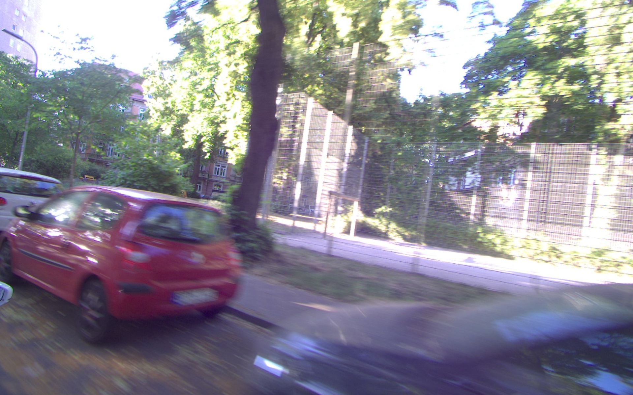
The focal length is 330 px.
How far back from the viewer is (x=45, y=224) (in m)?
3.85

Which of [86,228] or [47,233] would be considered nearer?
[86,228]

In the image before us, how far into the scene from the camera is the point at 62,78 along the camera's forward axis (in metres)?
11.0

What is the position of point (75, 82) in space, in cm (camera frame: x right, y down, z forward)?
(-857, -423, 1152)

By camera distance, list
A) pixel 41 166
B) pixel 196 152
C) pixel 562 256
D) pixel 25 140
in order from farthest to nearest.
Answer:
pixel 196 152
pixel 41 166
pixel 25 140
pixel 562 256

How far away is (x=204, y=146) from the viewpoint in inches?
1279

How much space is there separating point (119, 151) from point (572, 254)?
2305cm

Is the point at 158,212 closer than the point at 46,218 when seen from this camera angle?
Yes

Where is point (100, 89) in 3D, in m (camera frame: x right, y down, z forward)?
(-7.97, -4.14, 11.91)

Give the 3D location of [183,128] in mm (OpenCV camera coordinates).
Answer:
(-12929, -7249, 31328)

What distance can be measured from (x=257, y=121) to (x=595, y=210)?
781 inches

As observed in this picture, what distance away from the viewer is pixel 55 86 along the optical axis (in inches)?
427

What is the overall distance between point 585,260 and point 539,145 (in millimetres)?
12333

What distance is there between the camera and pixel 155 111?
1239 inches

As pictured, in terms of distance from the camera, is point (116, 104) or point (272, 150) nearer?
point (272, 150)

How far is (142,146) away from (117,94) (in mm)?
2891

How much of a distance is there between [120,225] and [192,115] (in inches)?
1070

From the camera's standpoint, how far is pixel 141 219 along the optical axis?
10.5ft

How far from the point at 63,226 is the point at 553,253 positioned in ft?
64.0

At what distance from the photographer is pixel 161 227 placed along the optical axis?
3397mm

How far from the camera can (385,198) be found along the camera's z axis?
2353 centimetres

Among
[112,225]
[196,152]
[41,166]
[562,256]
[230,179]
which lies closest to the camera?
[112,225]

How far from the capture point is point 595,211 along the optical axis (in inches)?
699
